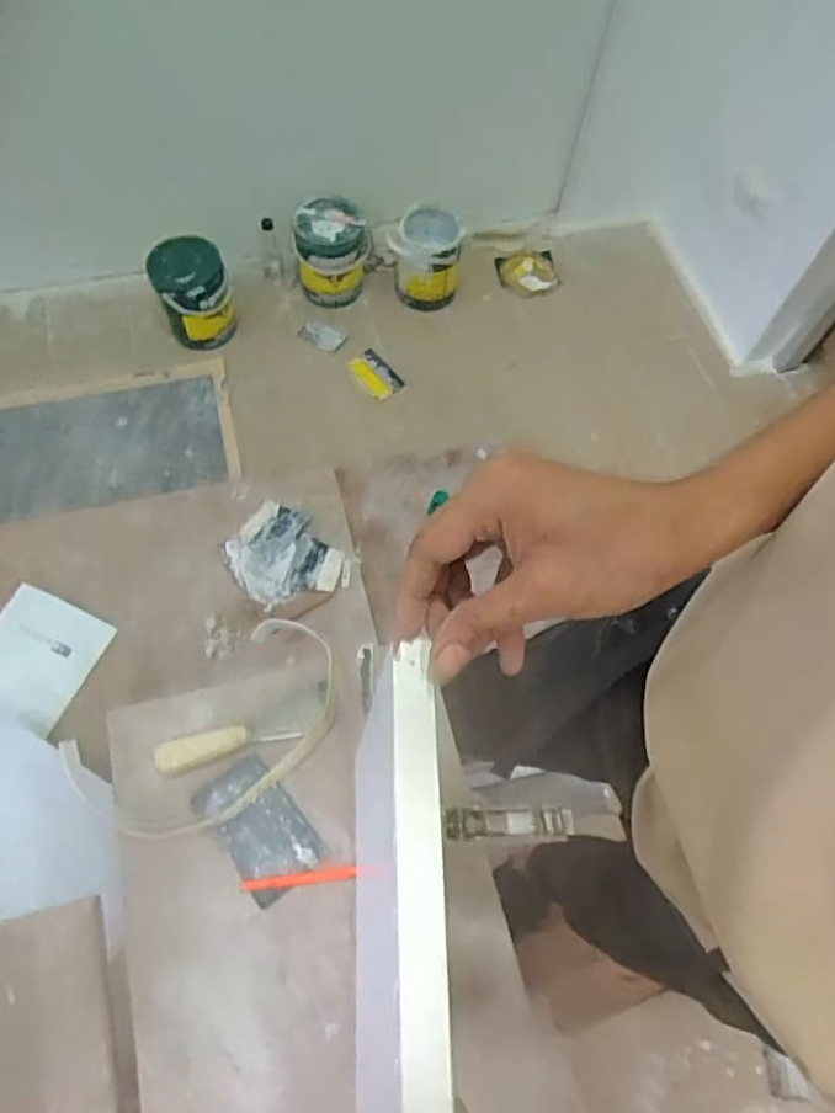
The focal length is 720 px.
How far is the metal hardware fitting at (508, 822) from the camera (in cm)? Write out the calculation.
Endpoints: (442, 825), (574, 822)
Real size ≈ 6.4 cm
Size in pixels = sqrt((574 - 442)^2 + (825 - 822)^2) = 132 px
Depth = focal length * real size / size in pixels = 720 * 6.4 / 132 = 34.9 cm
